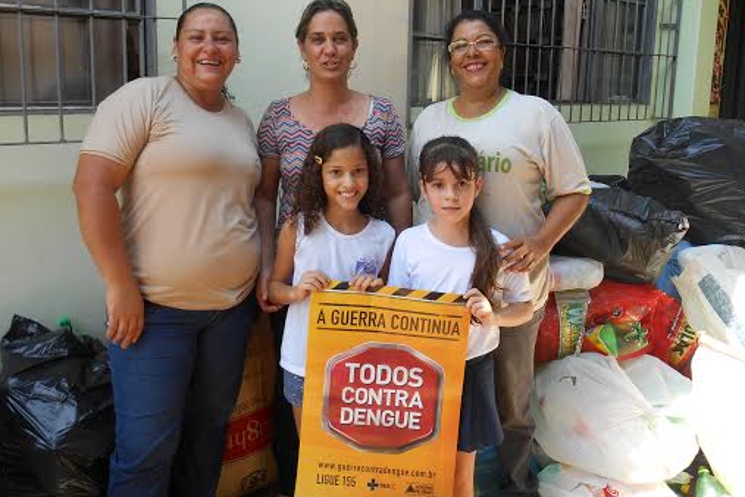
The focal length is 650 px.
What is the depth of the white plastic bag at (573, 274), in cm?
274.4
